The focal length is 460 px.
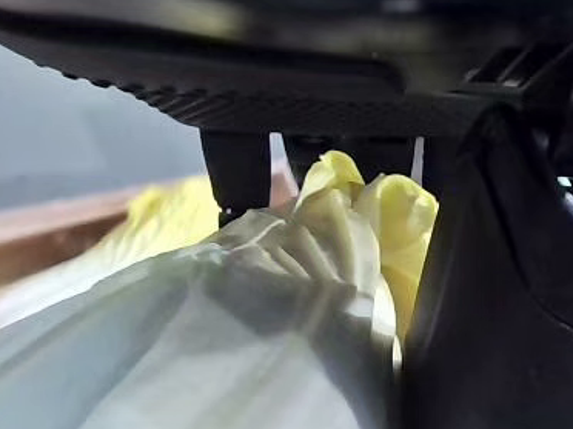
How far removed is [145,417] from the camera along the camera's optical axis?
0.066m

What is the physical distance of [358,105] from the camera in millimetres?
69

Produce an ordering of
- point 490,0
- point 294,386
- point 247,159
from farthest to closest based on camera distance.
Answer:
point 247,159, point 294,386, point 490,0

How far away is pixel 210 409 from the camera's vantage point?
6.6cm

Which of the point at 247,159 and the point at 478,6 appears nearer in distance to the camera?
the point at 478,6

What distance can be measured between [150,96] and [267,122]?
2.0 centimetres

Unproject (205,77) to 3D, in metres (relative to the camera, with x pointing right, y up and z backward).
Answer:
(-0.009, 0.016, -0.060)

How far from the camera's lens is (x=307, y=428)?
2.50 inches

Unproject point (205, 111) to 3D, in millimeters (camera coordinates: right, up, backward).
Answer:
(-13, 17, -81)

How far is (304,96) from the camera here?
0.213 ft

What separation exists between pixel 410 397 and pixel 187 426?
0.102ft

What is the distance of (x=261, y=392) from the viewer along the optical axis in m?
0.067

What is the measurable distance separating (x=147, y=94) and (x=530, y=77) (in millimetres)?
52

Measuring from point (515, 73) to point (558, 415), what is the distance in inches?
1.60

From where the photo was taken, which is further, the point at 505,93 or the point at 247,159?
the point at 247,159

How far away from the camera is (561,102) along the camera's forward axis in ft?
0.154

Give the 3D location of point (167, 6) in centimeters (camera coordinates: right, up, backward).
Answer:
(-1.1, 1.9, -4.8)

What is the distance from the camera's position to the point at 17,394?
0.069 meters

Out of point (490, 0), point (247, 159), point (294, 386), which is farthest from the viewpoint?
point (247, 159)

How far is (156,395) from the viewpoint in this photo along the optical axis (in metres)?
0.068

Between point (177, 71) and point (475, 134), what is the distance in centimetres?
3.6
